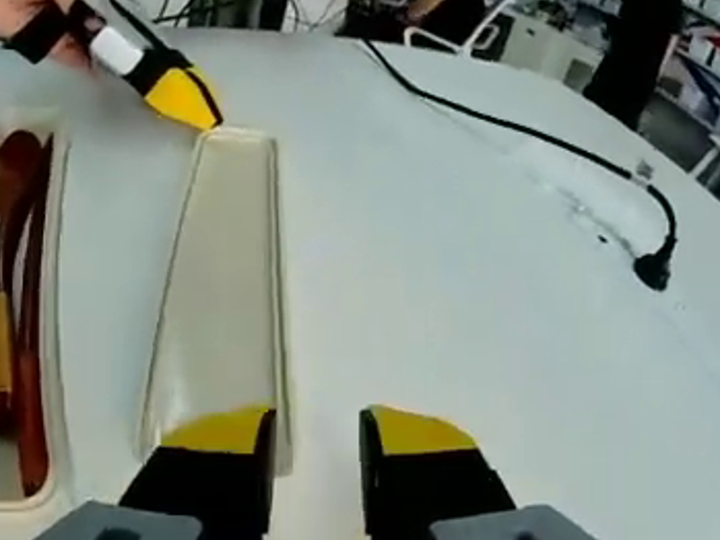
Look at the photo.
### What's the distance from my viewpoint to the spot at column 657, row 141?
377.4 centimetres.

